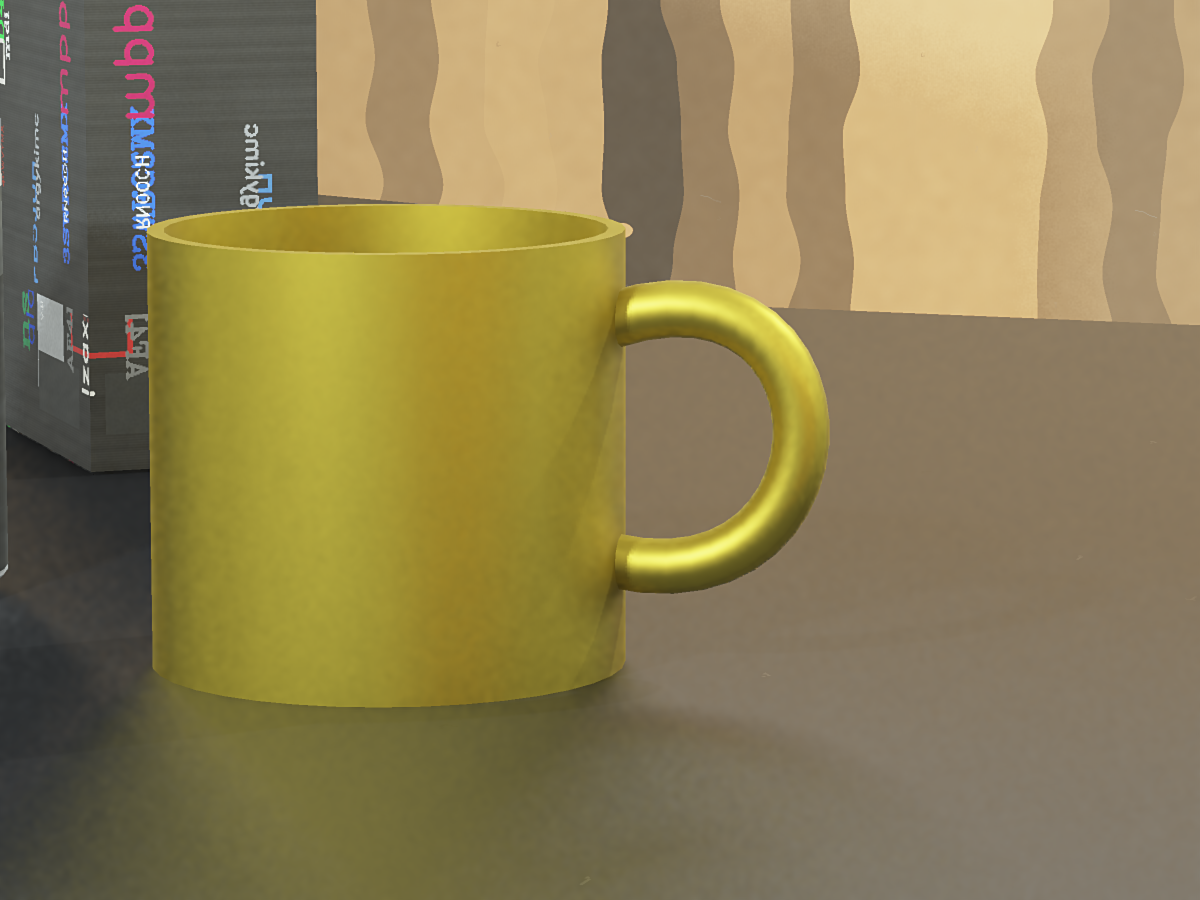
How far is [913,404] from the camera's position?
1.233 meters

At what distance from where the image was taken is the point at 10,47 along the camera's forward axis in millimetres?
1172

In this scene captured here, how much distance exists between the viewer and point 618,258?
0.891 meters

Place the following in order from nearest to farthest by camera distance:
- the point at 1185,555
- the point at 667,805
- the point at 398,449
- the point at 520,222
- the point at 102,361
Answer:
1. the point at 667,805
2. the point at 398,449
3. the point at 520,222
4. the point at 1185,555
5. the point at 102,361

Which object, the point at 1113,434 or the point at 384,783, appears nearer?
the point at 384,783

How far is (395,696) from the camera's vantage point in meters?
0.870

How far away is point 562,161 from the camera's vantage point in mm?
1797

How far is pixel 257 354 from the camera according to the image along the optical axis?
2.843 ft

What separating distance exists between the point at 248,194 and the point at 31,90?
63mm

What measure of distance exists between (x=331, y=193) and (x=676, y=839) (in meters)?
1.072

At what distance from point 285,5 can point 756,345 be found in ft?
0.879

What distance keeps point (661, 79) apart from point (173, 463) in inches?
35.82

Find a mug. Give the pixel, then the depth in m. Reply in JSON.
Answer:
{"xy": [425, 451], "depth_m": 0.865}

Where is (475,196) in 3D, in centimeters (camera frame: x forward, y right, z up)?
(180.9, -4.4, 9.0)

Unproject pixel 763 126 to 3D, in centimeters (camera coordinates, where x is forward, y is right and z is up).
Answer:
(177.0, 5.7, 11.2)

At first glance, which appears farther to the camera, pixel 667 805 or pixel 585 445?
pixel 585 445

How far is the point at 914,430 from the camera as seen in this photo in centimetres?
119.1

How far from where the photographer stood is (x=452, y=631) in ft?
2.855
